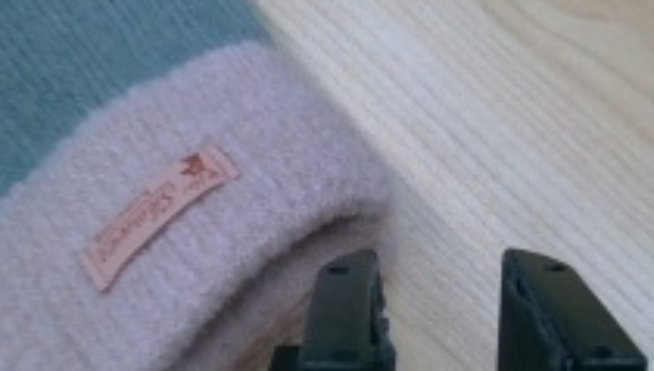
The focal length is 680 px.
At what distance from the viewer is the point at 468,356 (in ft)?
0.475

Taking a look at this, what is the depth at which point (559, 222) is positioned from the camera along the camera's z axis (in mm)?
158

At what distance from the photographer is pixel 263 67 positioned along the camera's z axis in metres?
0.141

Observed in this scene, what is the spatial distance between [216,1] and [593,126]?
101mm

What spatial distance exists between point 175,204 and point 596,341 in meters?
0.076

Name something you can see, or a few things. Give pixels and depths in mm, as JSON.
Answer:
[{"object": "glove", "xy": [66, 179], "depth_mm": 131}]

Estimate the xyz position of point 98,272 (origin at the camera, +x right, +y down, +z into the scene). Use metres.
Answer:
(-0.039, 0.015, 0.119)

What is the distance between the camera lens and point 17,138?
162 millimetres

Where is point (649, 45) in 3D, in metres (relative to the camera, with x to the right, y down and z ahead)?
(0.086, -0.037, 0.179)

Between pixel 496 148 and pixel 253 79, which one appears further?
pixel 496 148

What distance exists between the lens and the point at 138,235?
12.0 centimetres

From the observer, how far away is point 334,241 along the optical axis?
0.116 metres

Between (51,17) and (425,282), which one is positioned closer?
(425,282)

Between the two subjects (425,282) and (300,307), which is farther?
(425,282)

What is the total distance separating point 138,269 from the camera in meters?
0.117

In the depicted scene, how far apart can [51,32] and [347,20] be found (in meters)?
0.075

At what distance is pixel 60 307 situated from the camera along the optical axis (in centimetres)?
11.8

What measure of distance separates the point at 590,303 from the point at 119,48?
0.135 m
